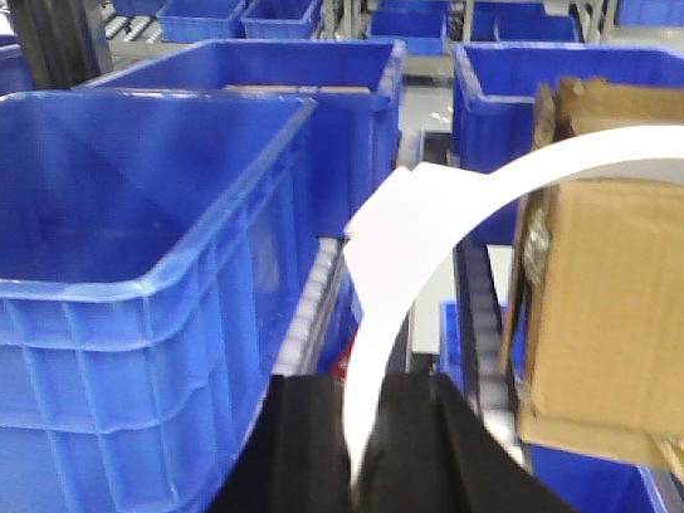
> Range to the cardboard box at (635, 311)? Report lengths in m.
around 0.362 m
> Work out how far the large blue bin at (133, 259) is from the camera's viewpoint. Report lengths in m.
around 0.671 m
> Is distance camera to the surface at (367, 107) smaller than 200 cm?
yep
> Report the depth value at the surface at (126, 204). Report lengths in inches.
around 27.9 in
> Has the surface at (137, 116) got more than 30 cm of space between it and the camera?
yep
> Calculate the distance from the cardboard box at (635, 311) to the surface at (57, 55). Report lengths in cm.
around 85.2 cm
